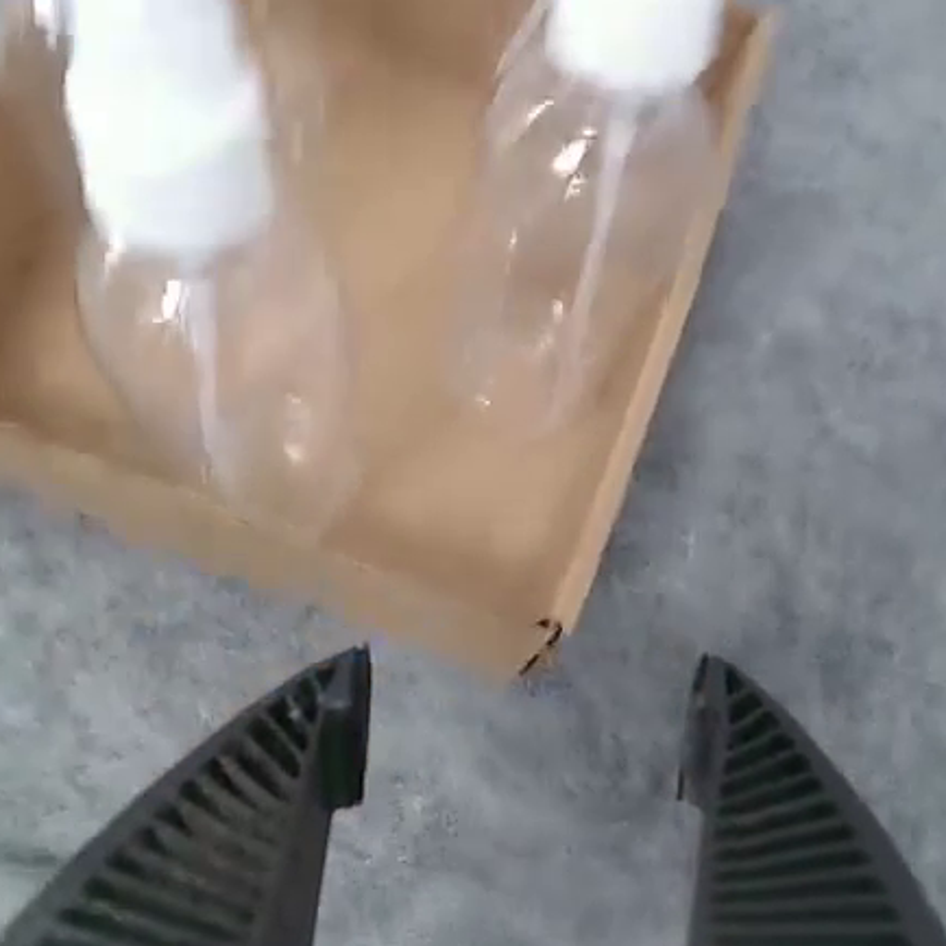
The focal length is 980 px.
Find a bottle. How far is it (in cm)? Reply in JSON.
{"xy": [596, 131], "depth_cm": 14.7}
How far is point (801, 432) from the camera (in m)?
0.24
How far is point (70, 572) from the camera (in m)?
0.21
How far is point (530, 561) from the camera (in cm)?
22.3
